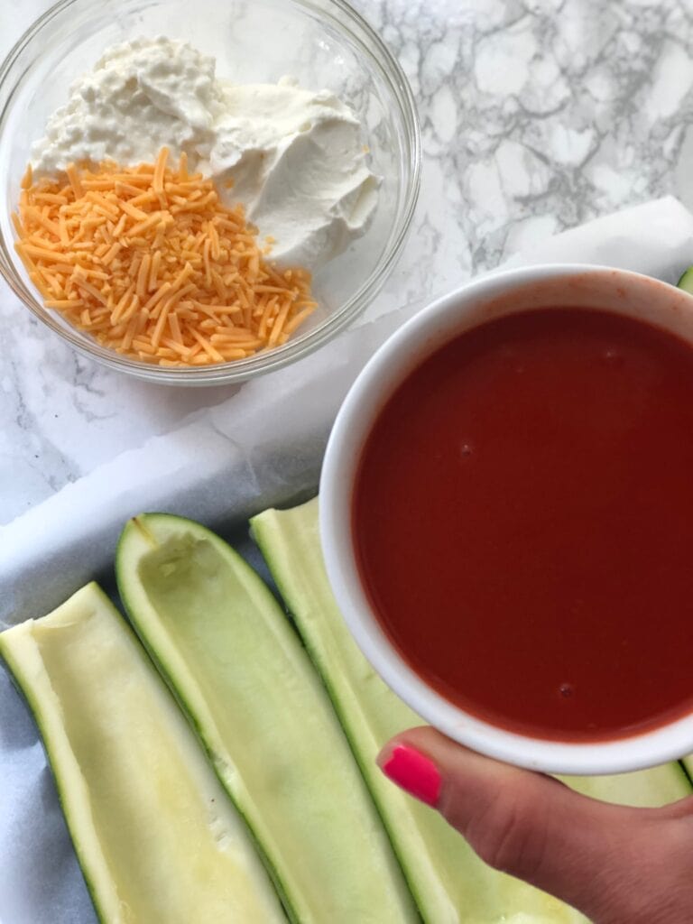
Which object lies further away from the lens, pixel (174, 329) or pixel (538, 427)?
Pixel (174, 329).
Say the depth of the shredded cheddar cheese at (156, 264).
490 mm.
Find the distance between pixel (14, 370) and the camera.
538 mm.
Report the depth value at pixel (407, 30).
550 mm.
